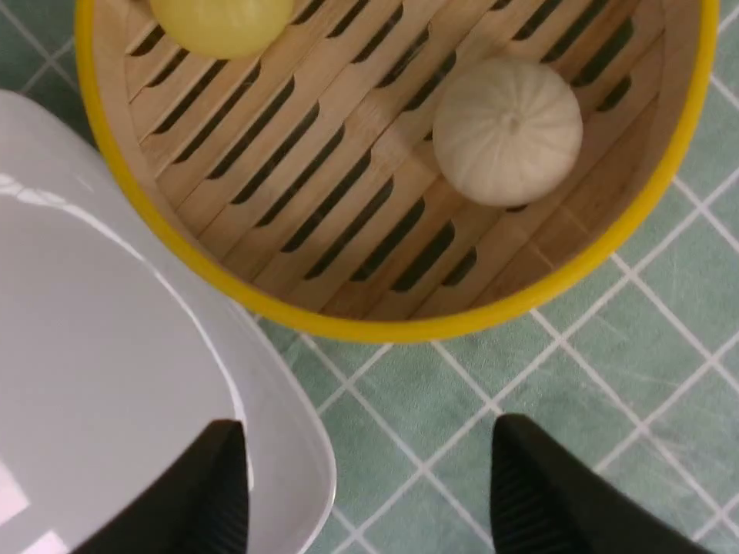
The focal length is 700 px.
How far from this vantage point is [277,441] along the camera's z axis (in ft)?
0.959

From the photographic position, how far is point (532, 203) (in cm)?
27.9

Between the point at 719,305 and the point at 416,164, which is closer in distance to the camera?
the point at 416,164

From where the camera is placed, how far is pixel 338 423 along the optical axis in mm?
305

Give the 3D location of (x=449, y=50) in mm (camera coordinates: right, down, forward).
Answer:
(32, -92, 287)

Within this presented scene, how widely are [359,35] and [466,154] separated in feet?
0.241

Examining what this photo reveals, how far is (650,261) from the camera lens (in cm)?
30.7

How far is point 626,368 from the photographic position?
1.001ft

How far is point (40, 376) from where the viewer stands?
0.303 meters

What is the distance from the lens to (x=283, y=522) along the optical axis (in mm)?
286

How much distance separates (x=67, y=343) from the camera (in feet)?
0.995

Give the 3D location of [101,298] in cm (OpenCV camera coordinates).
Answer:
(-11.8, 1.0, 30.3)

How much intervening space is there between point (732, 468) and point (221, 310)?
226 millimetres

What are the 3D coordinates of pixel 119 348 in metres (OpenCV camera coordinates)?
(-0.110, 0.032, 0.302)

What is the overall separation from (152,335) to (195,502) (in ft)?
0.744

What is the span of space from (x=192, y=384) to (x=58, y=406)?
0.061 metres

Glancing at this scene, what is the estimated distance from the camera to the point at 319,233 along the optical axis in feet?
0.929

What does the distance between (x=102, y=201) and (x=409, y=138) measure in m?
0.135
